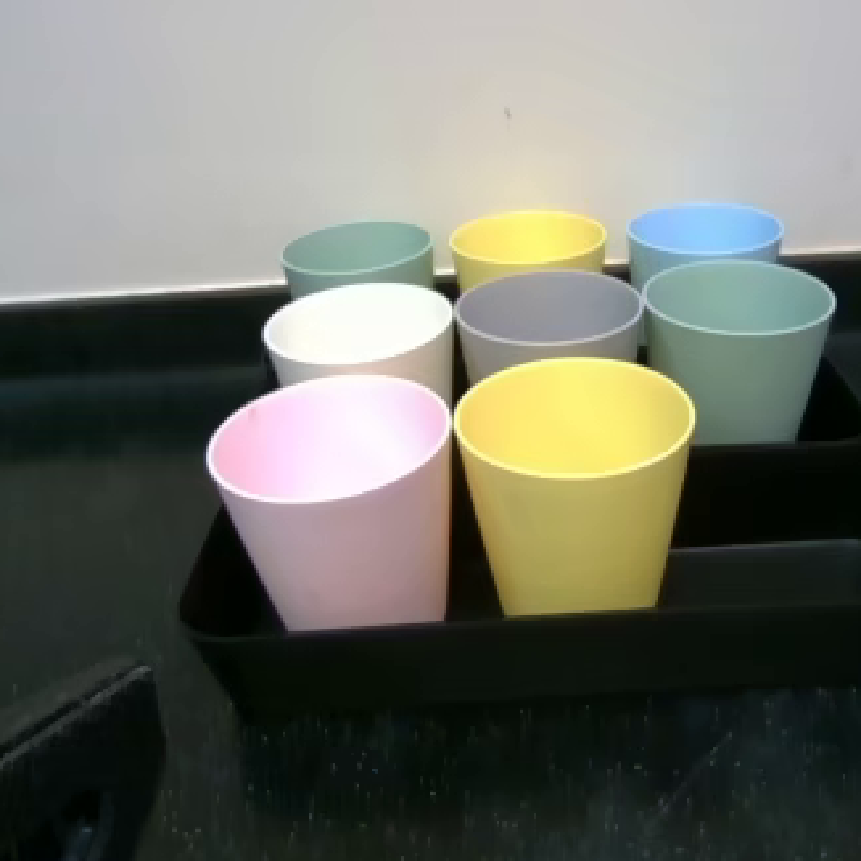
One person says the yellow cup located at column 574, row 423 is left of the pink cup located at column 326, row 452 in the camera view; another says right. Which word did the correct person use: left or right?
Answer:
Right
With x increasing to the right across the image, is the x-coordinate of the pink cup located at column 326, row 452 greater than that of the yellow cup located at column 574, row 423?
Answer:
No
